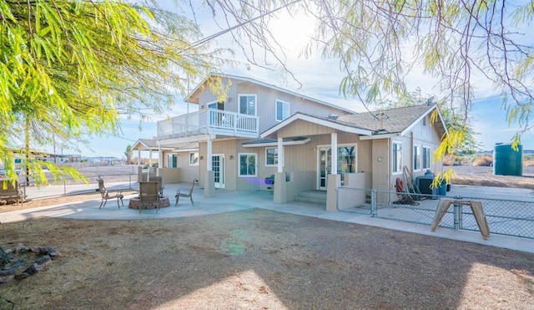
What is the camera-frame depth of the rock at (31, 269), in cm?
385.0
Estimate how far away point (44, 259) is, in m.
4.21
